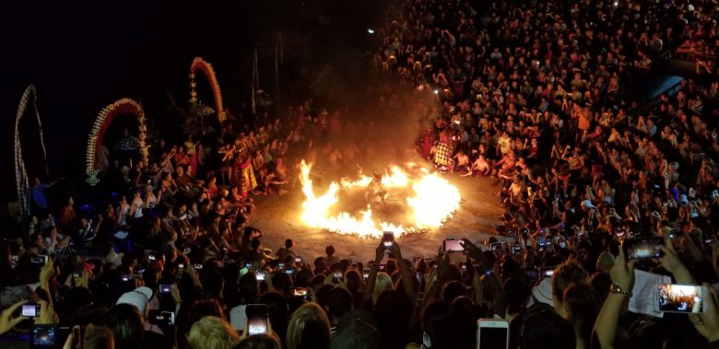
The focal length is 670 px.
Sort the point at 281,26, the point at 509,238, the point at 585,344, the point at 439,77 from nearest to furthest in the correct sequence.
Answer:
1. the point at 585,344
2. the point at 509,238
3. the point at 439,77
4. the point at 281,26

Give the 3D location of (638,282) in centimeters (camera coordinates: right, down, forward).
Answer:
(198, 77, 474)

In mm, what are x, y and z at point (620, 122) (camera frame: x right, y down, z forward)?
(6249, -1234, 15930)

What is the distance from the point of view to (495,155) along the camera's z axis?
17156 mm

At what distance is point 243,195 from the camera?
49.2 ft

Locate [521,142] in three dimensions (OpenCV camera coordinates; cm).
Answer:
(401, -80, 1653)

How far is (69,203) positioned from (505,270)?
8438 mm

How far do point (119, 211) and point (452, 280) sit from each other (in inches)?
322

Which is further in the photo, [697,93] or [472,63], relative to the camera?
[472,63]

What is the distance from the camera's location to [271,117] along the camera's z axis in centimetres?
2052

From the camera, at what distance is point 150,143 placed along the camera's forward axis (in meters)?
15.4

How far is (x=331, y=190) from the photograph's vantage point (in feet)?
49.6

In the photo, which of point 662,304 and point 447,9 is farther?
point 447,9

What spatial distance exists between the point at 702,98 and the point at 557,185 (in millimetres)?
4521

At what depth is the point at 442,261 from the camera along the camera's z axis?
18.9ft

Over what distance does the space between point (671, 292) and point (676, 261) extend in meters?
0.18

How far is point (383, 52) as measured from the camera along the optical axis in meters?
23.0

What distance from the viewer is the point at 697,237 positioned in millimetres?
6391

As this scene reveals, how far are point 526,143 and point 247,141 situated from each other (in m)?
6.87

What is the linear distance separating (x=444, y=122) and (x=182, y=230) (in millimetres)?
8562

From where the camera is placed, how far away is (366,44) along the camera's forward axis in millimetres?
25953

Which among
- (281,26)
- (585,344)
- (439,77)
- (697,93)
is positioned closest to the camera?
(585,344)
